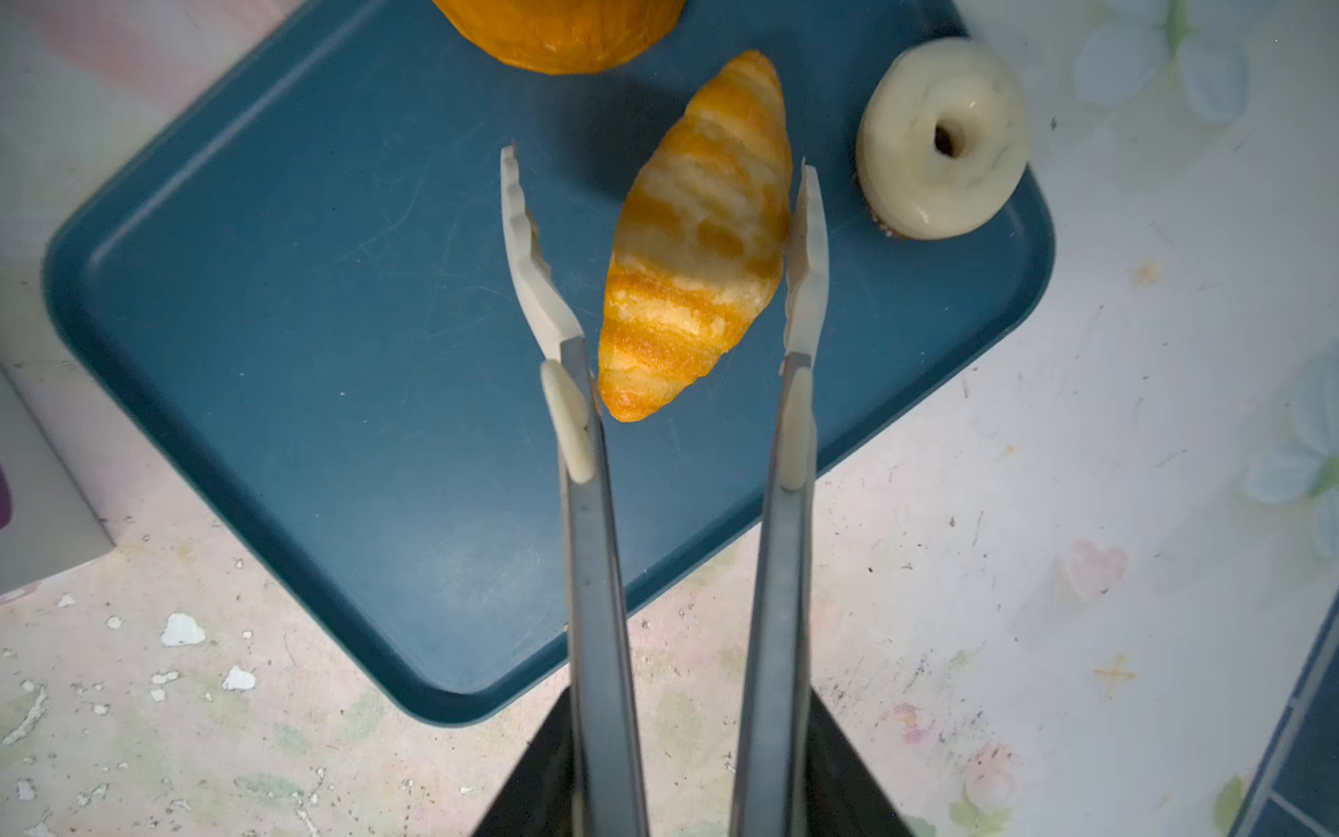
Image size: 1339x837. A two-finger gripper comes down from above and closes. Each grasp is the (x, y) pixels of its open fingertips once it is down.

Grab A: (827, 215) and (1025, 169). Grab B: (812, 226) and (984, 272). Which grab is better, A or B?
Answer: A

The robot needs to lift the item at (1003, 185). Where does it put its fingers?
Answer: [[878, 47], [964, 255]]

